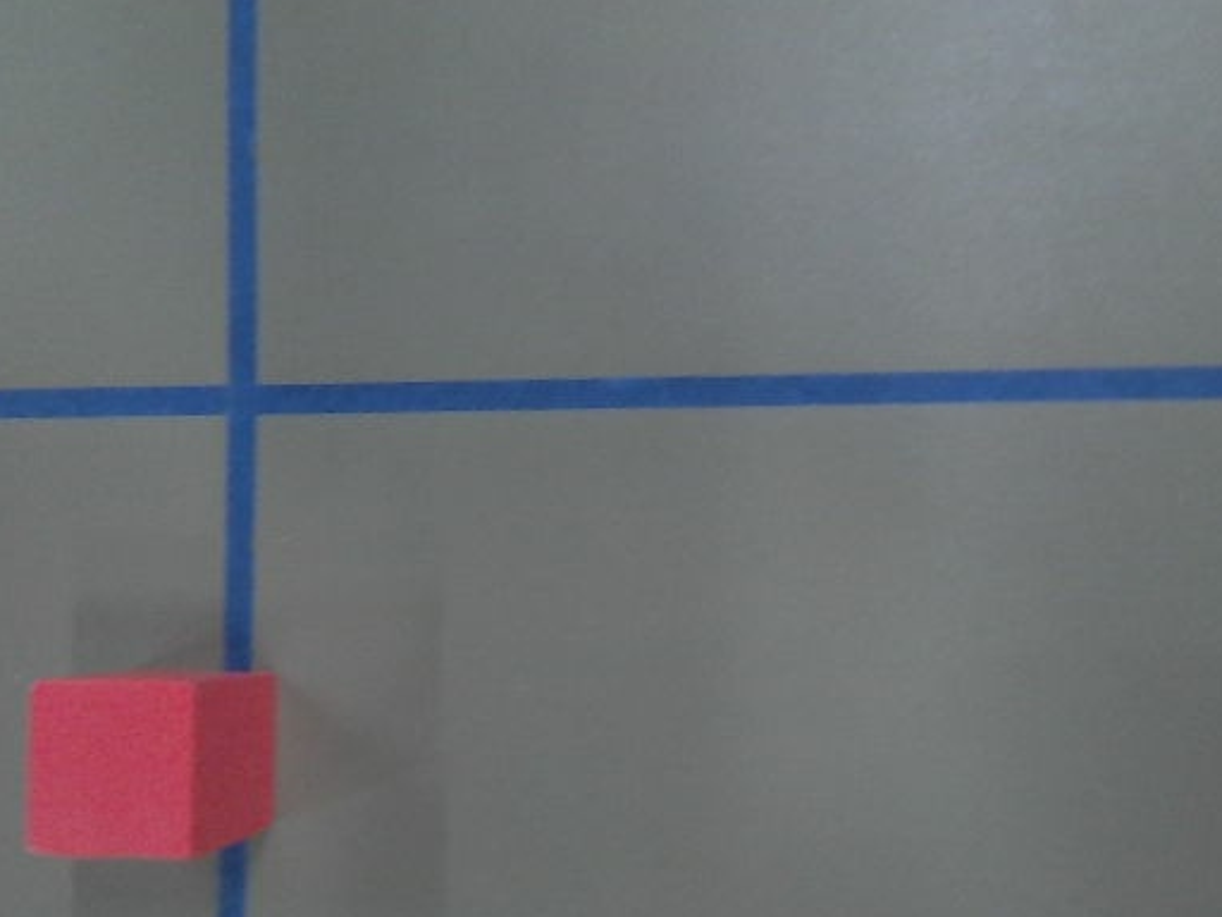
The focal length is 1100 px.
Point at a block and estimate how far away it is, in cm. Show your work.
Position in the image: (151, 765)
Opposite edges: (151, 672), (151, 858)
Span in the image = 858 - 672 = 186 px
Physical span ~ 5.2 cm
Distance = focal length * physical span / span in the image = 1100 * 5.2 / 186 = 30.8 cm
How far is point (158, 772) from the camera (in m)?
0.308
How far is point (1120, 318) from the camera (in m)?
0.334
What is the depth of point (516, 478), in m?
0.350
